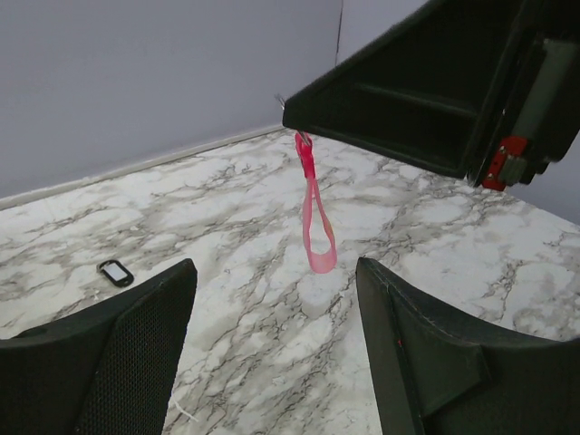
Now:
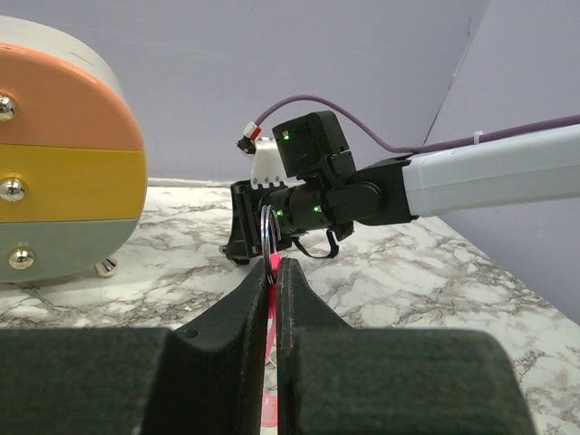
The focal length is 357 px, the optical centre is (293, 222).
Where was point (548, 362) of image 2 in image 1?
[529, 270]
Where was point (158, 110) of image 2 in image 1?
out of view
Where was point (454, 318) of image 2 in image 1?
[414, 255]
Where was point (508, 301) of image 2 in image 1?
[470, 210]
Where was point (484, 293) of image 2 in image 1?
[442, 209]
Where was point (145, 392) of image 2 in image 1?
on the gripper
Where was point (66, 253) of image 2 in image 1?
out of view
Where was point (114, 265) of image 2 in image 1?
out of view
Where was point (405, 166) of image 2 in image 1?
moved
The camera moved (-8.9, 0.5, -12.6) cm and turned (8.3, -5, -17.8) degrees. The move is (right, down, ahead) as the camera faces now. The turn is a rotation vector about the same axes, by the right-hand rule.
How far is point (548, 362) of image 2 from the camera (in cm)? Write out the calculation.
Match in image 1: (529, 270)
Lens distortion: small
With the camera's turn undone = (529, 270) rotated by (-8.3, 5, 17.8) degrees = (551, 413)
Disparity in y = 413 - 362 = 51 px
Pixels from centre = 413 - 222 = 191 px
Depth = (focal length * move down - pixels from centre * move ahead) / disparity = (357 * 0.5 - 191 * (-12.6)) / 51 = (178.5 - (-2406.6)) / 51 = 2585.1 / 51 = 50.7 cm
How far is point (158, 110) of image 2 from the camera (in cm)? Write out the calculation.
Match in image 1: out of view, so can't triangulate
Depth by eye ~ 61.9 cm
